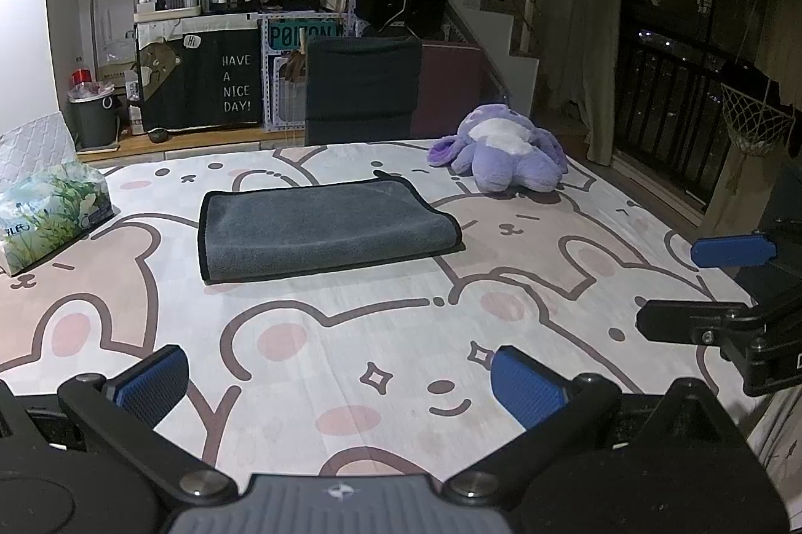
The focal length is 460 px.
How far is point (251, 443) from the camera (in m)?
0.319
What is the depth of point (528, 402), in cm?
11.4
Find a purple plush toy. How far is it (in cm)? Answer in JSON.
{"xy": [507, 154], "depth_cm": 65.7}
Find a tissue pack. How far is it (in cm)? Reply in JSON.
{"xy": [43, 215], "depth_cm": 46.8}
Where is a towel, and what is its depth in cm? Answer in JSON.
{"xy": [326, 228], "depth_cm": 55.3}
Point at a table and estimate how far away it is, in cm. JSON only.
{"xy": [341, 348], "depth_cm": 40.7}
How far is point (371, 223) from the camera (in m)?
0.570
